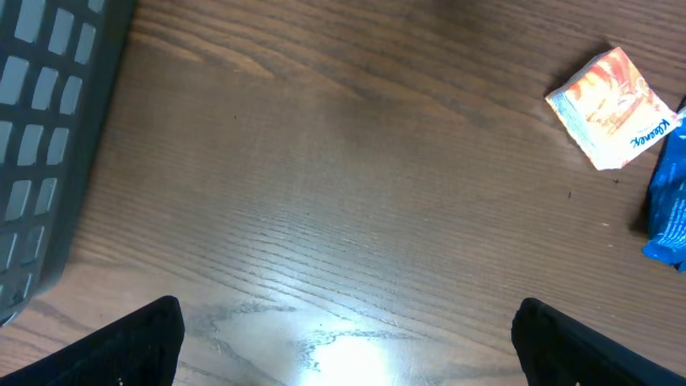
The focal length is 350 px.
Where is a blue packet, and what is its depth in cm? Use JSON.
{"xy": [670, 204], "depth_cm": 26.8}
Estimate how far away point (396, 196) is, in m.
0.289
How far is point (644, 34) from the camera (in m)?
0.274
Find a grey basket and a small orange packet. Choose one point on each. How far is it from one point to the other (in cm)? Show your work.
Grey basket: at (54, 140), depth ≈ 23.5 cm
Small orange packet: at (611, 107), depth ≈ 25.0 cm
Difference across the image ≈ 39.2 cm
Depth difference = 25.0 - 23.5 = 1.5 cm
Distance = √(difference across the image² + depth difference²) = √(39.2² + 1.5²) = 39.2 cm
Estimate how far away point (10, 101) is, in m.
0.192
